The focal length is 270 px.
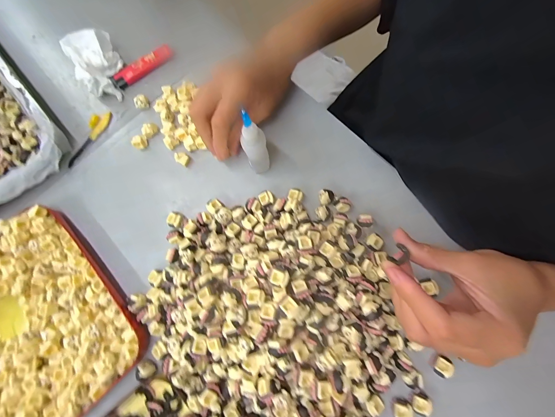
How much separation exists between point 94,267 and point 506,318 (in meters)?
0.34

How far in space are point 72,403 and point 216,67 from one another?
32.4 centimetres

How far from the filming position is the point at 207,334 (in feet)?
0.74

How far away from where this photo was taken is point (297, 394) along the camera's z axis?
0.22 meters

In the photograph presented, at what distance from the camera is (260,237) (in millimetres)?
263

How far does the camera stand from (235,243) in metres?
0.27

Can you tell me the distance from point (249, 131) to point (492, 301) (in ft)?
0.70

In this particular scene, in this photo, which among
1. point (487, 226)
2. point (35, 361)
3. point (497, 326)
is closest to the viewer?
point (497, 326)

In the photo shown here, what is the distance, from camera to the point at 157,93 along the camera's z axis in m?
0.34

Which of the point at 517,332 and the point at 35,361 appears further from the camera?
the point at 35,361

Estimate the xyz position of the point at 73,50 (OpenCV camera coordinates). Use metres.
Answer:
(-0.242, -0.187, 0.325)

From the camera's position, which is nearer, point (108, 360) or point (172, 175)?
point (108, 360)

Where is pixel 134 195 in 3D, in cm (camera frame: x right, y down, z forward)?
(-16.0, -1.5, 30.8)

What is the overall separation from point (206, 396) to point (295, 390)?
0.240 feet

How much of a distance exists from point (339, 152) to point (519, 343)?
0.697 ft

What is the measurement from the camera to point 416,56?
213mm

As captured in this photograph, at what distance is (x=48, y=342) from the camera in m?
0.26

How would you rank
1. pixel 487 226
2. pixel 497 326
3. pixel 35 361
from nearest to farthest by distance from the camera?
pixel 497 326 → pixel 487 226 → pixel 35 361

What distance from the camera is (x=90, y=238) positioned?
293 mm

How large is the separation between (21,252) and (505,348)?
401 mm

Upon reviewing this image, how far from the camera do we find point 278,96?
297 mm

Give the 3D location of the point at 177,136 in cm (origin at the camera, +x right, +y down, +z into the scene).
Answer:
(-11.1, -8.0, 30.6)

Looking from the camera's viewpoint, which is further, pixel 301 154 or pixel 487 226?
pixel 301 154
